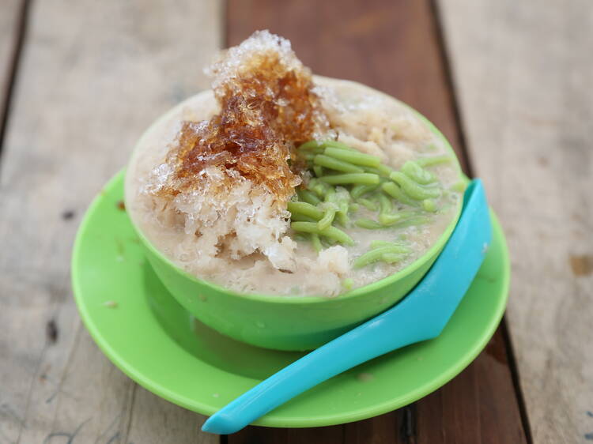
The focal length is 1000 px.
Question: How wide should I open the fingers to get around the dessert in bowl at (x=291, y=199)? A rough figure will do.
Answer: 115 mm

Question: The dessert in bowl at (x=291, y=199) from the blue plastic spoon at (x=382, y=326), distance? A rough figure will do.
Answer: 54 mm

